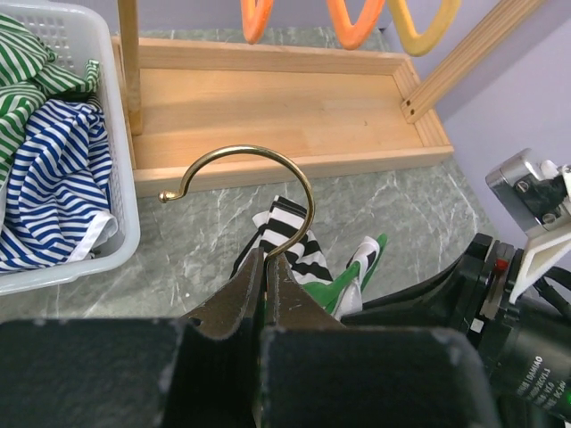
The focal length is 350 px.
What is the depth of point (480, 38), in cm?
54.0
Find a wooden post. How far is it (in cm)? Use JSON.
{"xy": [504, 18], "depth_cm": 50.1}
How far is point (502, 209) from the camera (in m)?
0.672
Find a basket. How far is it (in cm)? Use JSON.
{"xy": [72, 28], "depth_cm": 44.6}
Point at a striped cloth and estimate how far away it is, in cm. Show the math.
Position in the image: (58, 216)
Endpoints: (55, 100), (58, 263)
Apparent span = √((58 − 55)² + (263 − 100)²) = 163 px
Physical span ≈ 16.7 cm
Distance = focal length × physical span / apparent span = 350 × 16.7 / 163 = 35.9 cm
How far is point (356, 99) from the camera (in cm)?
68.4
